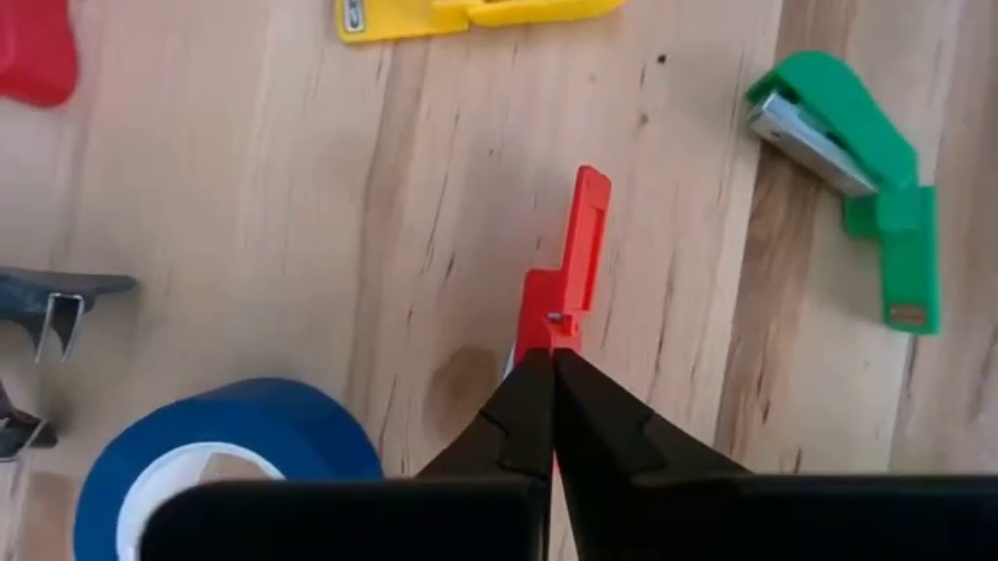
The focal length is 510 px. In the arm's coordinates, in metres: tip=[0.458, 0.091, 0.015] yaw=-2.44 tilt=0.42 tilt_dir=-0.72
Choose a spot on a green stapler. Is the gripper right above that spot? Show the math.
Green stapler: at (850, 148)
Going straight down, the gripper lands at: (556, 356)
Error right in the image ≈ 0.066 m
Error up in the image ≈ 0.048 m
Image right, in the arm's axes = (cos(yaw), sin(yaw)) = (cos(-2.44), sin(-2.44)) = (-0.764, -0.645)
Image up, in the arm's axes = (-sin(yaw), cos(yaw)) = (0.645, -0.764)
Move = error right × image right + error up × image up = 0.066 × (-0.764, -0.645) + 0.048 × (0.645, -0.764) = (-0.019, -0.079) m
Target = tip + move = (0.458, 0.091) + (-0.019, -0.079) = (0.439, 0.012) m
Length of the move = √((-0.019)² + (-0.079)²) = 0.081 m
Lined up (within 0.02 m)? 0.081 ≥ 0.02, so no
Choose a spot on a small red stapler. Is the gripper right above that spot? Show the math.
Small red stapler: at (573, 257)
Going straight down, the gripper lands at: (556, 356)
Error right in the image ≈ 0.003 m
Error up in the image ≈ 0.024 m
Image right, in the arm's axes = (cos(yaw), sin(yaw)) = (cos(-2.44), sin(-2.44)) = (-0.764, -0.645)
Image up, in the arm's axes = (-sin(yaw), cos(yaw)) = (0.645, -0.764)
Move = error right × image right + error up × image up = 0.003 × (-0.764, -0.645) + 0.024 × (0.645, -0.764) = (0.013, -0.020) m
Target = tip + move = (0.458, 0.091) + (0.013, -0.020) = (0.471, 0.071) m
Length of the move = √(0.013² + (-0.020)²) = 0.024 m
Lined up (within 0.02 m)? 0.024 ≥ 0.02, so no
